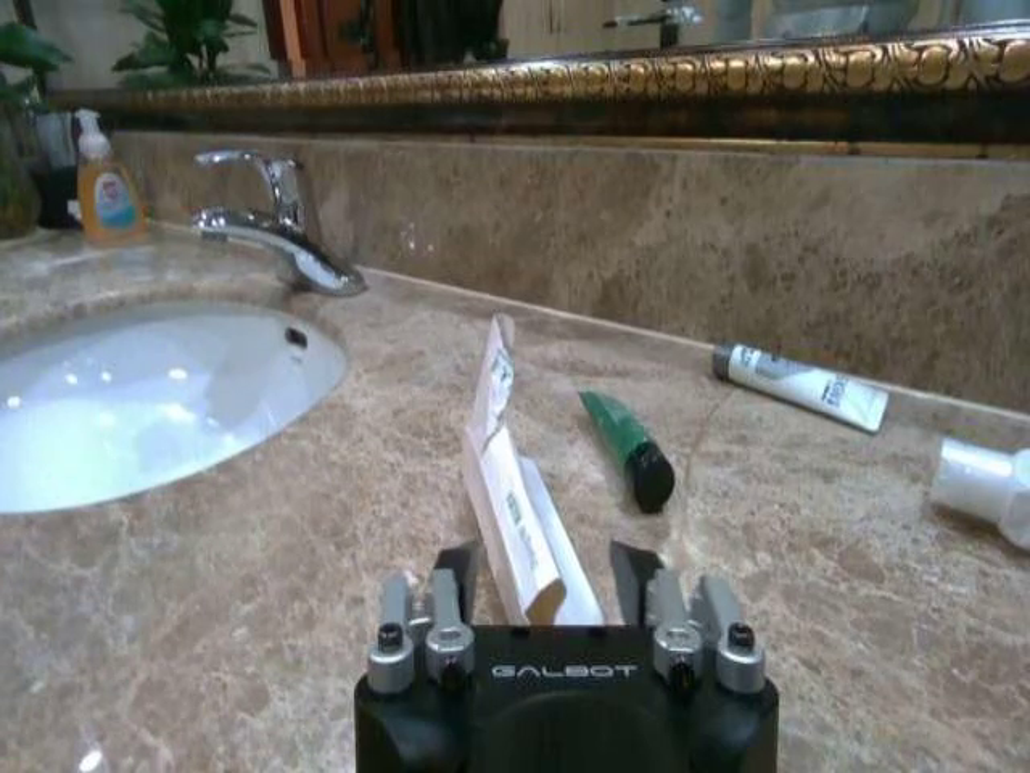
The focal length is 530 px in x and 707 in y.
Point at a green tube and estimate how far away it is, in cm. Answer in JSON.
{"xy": [620, 443], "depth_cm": 30.3}
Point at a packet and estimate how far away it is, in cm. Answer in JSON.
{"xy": [510, 498], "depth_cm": 22.7}
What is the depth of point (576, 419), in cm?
36.3
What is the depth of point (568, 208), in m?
0.49
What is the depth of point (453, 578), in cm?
14.9
